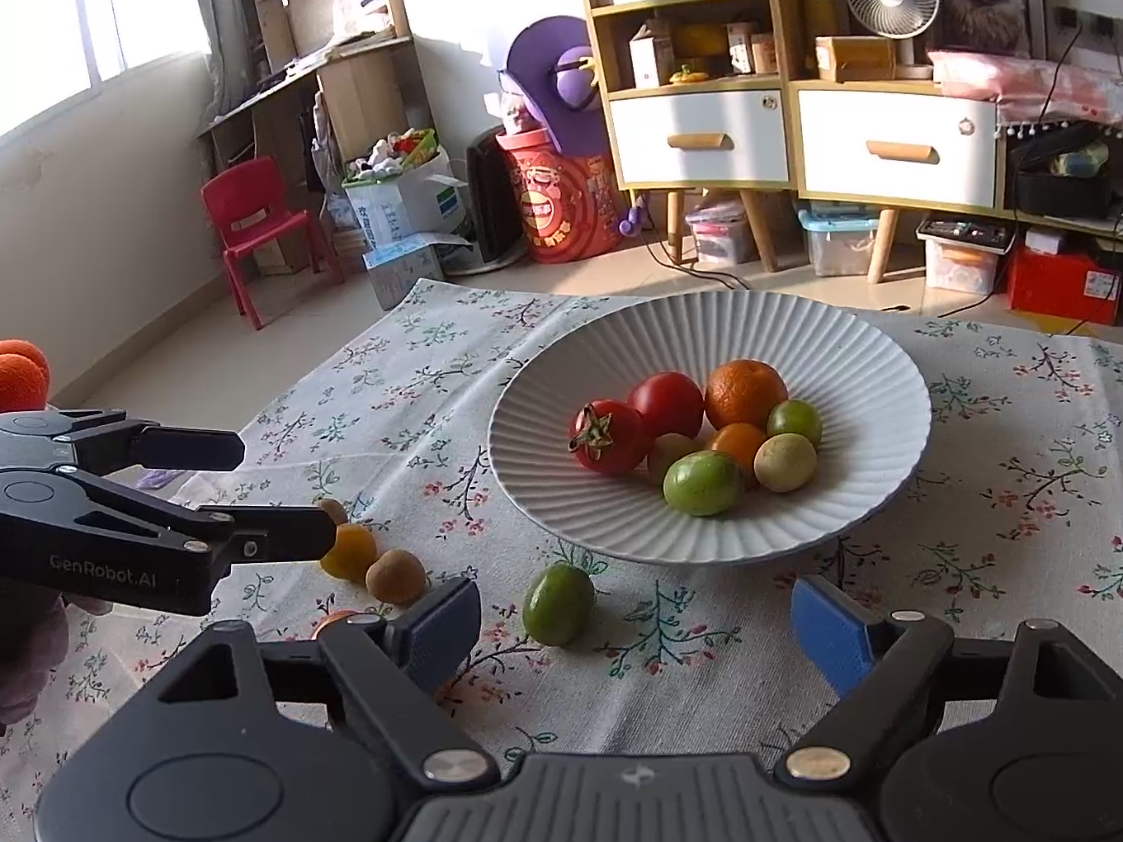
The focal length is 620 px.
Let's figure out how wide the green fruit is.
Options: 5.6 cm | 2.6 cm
2.6 cm
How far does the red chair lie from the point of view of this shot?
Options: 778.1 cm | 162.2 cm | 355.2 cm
162.2 cm
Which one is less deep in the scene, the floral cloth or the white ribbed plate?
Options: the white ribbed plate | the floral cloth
the floral cloth
